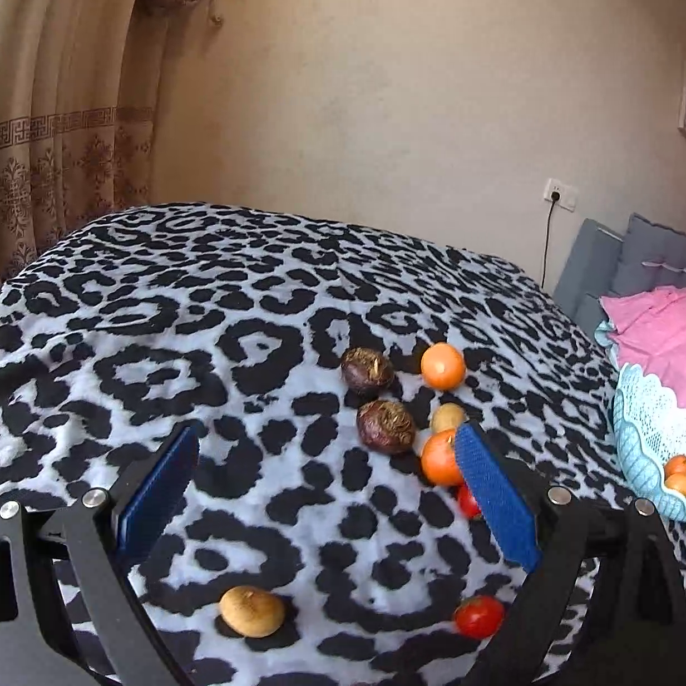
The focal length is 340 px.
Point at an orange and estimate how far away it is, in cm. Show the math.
Pixel: (442, 365)
Edges: (435, 344), (450, 390)
Span in the image = sqrt((450 - 435)^2 + (390 - 344)^2) = 48 px
True span ≈ 4.0 cm
Distance from the camera = focal length * true span / span in the image = 340 * 4.0 / 48 = 28.3 cm
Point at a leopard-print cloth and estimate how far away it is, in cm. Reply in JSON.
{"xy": [108, 353], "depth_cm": 21.6}
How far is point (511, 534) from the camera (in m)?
0.065
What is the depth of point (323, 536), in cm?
16.1
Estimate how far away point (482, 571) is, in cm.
15.0
